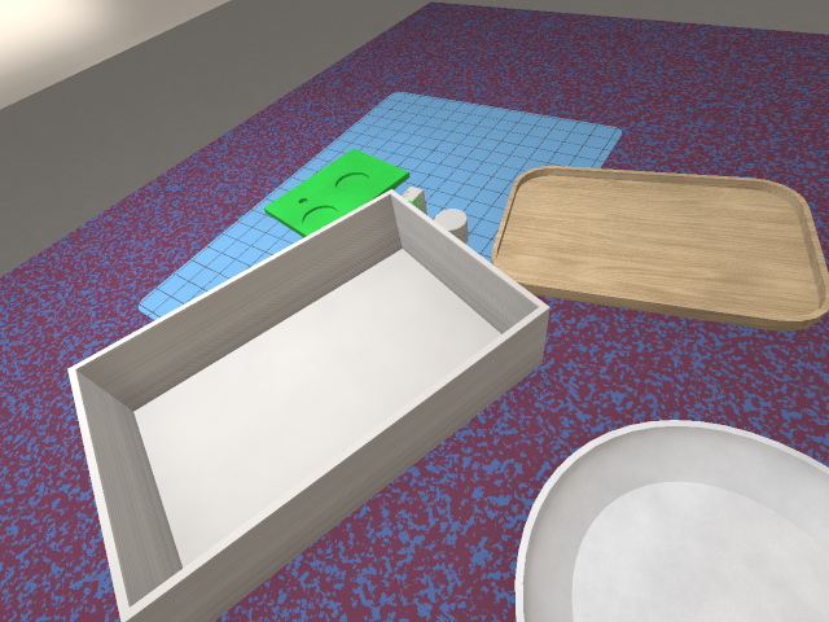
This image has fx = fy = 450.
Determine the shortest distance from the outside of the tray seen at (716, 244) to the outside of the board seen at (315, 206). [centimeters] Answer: 13cm
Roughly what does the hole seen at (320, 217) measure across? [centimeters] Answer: 4cm
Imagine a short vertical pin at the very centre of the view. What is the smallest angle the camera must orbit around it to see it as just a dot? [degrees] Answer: 40°
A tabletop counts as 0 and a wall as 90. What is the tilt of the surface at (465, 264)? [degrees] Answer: 90°
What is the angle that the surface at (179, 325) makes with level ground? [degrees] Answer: 90°
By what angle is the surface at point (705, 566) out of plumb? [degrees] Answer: 90°
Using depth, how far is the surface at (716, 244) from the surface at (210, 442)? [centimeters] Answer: 49cm
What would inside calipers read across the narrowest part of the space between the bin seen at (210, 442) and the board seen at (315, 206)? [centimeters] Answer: 7cm
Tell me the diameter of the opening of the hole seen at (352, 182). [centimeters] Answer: 4cm
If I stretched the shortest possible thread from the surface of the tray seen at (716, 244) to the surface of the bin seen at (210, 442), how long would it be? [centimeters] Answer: 4cm
